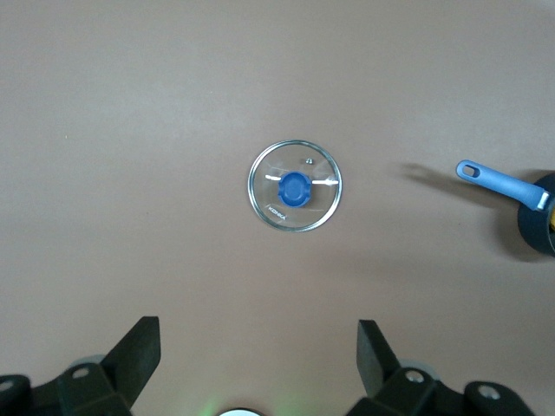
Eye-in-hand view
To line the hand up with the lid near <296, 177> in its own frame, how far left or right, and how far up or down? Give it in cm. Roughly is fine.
right: 4 cm, then up: 8 cm

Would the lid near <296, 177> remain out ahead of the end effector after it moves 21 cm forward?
yes

